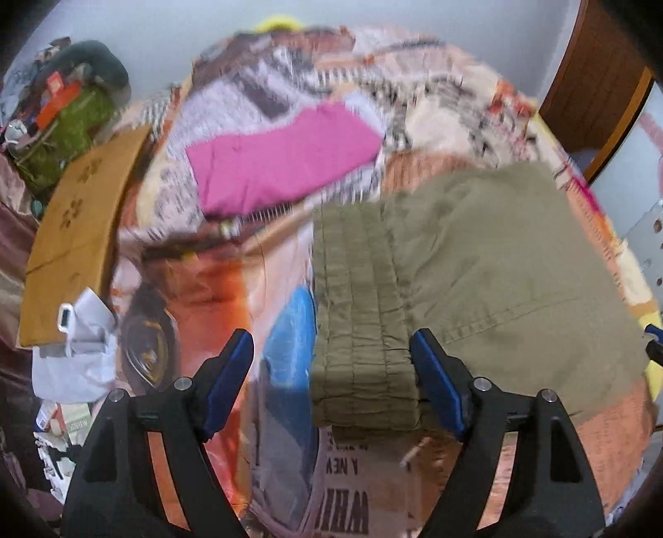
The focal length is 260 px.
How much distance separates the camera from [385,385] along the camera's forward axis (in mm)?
103

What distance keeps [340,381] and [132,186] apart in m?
0.508

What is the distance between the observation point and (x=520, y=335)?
0.110 m

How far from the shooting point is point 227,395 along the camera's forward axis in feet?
0.252

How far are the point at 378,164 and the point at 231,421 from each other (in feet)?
0.912

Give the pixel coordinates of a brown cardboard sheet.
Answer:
(78, 236)

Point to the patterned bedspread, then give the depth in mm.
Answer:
(198, 290), 211 mm

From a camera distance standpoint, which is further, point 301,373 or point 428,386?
point 301,373

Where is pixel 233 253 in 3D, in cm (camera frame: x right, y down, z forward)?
(-9.4, -1.3, 23.0)

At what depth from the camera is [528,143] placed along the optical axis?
0.312m

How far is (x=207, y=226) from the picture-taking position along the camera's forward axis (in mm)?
251

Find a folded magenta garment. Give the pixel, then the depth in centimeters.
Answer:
(281, 162), 30.0 centimeters

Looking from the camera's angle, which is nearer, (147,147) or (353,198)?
(353,198)

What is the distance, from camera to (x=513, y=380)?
0.323 feet

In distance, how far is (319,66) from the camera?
16.38 inches

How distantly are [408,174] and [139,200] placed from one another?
350 millimetres

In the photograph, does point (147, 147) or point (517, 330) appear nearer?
point (517, 330)

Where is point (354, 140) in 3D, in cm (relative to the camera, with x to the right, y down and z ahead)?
(2.7, -16.1, 29.5)

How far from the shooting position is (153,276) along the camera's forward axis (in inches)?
8.28

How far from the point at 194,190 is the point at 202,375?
27.5cm
